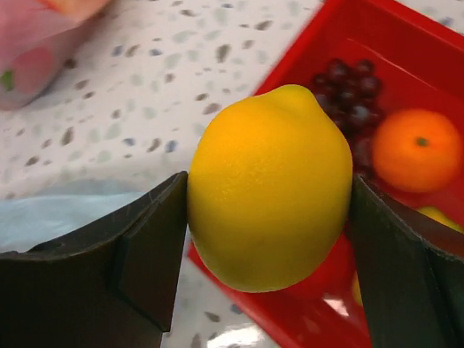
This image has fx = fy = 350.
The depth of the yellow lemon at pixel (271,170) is 116 mm.
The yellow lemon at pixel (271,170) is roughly 60 mm across.
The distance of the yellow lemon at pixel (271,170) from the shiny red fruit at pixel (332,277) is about 204 mm.
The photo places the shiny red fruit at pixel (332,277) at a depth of 285 mm.
